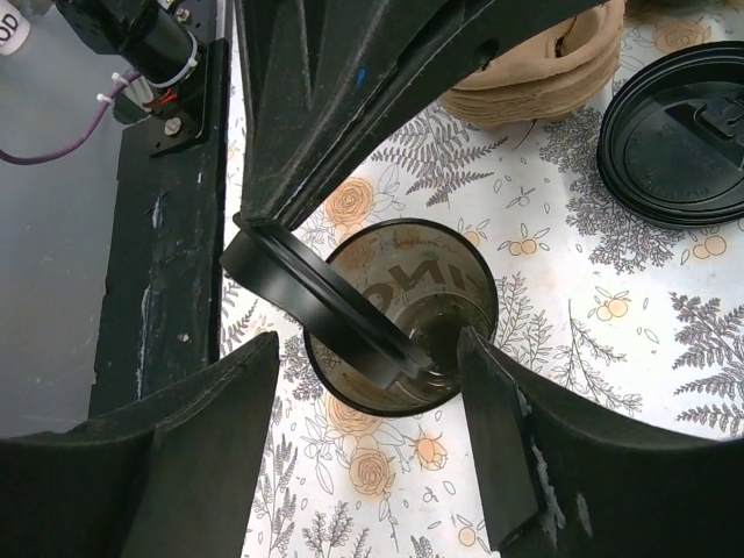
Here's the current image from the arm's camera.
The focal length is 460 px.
**Figure out whether the small dark disposable coffee cup at (414,267) lies left or right of the hand. Return JSON.**
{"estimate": "right"}

**After going 10 cm forward, am I still short of the small dark disposable coffee cup at (414,267)? Return JSON.**
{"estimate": false}

**Can you confirm the round black lid at (670,150) lies to the right of the end effector? Return JSON.**
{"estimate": true}

**How much further along its pointing direction must the tool tip go to reach the level of the round black lid at (670,150)? I need it in centimetres. Return JSON.**
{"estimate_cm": 12.7}

